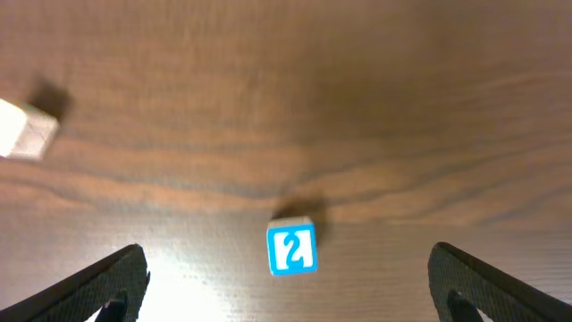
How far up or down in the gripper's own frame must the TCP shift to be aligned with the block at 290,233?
Down: 0.045 m.

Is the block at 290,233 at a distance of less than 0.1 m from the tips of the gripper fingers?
Yes.

